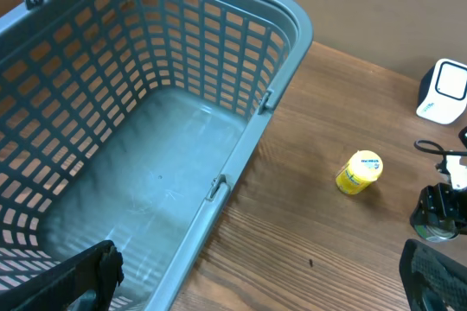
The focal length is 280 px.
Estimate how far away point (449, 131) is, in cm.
66.0
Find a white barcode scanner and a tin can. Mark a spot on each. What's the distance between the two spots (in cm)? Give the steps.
White barcode scanner: pixel (445, 85), depth: about 62.8 cm
Tin can: pixel (359, 174), depth: about 48.0 cm
Gap across the image: about 31.4 cm
Depth gap = 62.8 - 48.0 = 14.8 cm
Straight-line distance = sqrt(gap across the image^2 + depth gap^2) = sqrt(31.4^2 + 14.8^2) = 34.7 cm
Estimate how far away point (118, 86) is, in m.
0.467
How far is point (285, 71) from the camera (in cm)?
29.9
